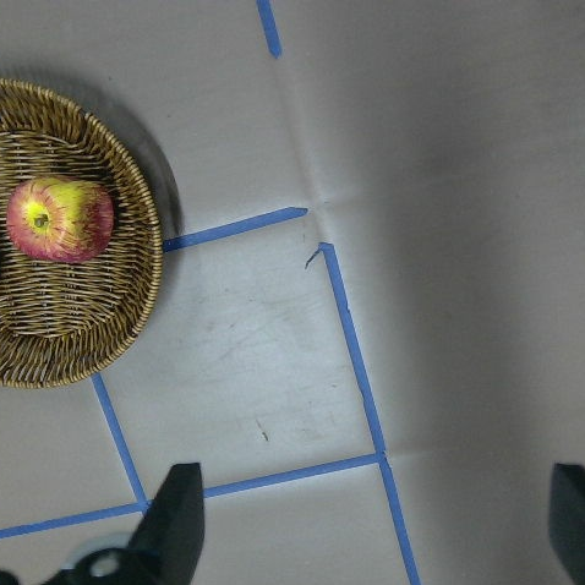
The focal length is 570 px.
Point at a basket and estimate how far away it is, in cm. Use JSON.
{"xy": [149, 245], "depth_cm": 45.4}
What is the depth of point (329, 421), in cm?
51.6
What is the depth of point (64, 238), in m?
0.418
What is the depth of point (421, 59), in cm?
43.8
